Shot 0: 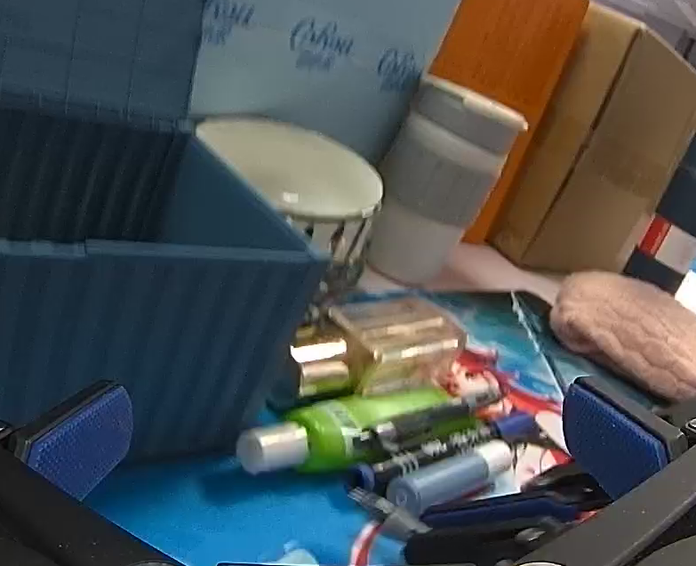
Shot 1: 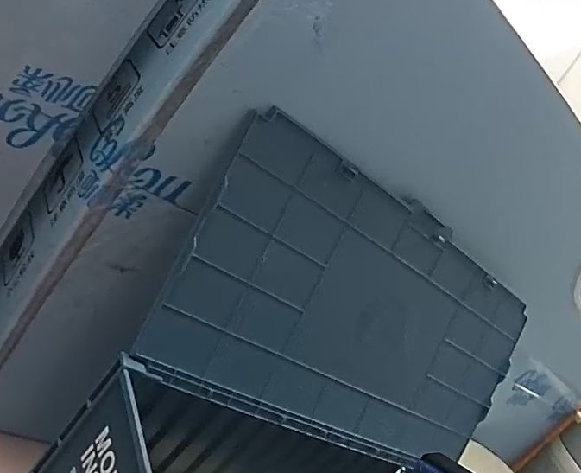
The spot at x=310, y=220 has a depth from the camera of 24 cm.
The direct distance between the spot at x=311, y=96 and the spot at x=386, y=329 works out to 11 cm.
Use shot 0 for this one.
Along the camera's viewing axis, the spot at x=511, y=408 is 40 cm out.
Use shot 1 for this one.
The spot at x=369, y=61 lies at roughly 23 cm from the camera.
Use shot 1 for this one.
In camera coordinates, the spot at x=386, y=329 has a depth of 27 cm.
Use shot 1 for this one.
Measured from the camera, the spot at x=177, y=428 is 23 cm away.
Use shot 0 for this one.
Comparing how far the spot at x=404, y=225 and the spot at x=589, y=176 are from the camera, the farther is the spot at x=589, y=176.
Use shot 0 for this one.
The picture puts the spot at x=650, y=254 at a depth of 63 cm.
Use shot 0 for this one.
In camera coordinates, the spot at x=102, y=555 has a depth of 7 cm.
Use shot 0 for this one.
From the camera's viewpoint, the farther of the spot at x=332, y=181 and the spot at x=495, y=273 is the spot at x=495, y=273.
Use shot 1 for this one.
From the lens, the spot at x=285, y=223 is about 23 cm away.
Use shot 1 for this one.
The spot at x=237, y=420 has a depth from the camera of 24 cm.
